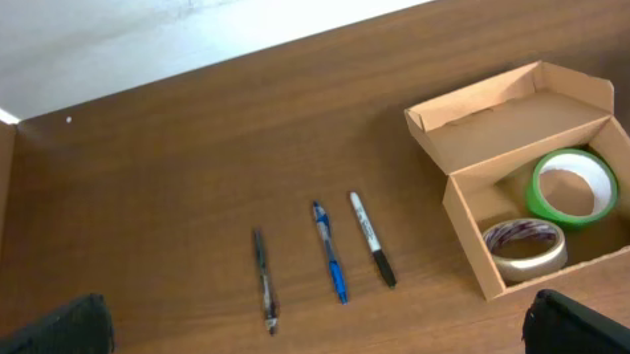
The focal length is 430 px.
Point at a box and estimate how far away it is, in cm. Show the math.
Location: (531, 113)
Endpoints: (504, 74), (589, 265)
Size in pixels = √((589 - 504)² + (265 - 74)²) = 209 px
True size ≈ 26.2 cm
Depth = focal length × true size / size in pixels = 430 × 26.2 / 209 = 53.9 cm
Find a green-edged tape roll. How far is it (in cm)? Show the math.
Location: (576, 161)
Endpoints: (560, 225), (587, 152)
Size in pixels = √((587 - 560)² + (225 - 152)²) = 78 px
True size ≈ 9.4 cm
Depth = focal length × true size / size in pixels = 430 × 9.4 / 78 = 51.8 cm
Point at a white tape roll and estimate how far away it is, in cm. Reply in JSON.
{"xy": [519, 269], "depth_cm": 45.0}
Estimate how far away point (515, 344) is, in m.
0.491
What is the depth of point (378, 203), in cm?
58.8
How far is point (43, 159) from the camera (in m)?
0.731
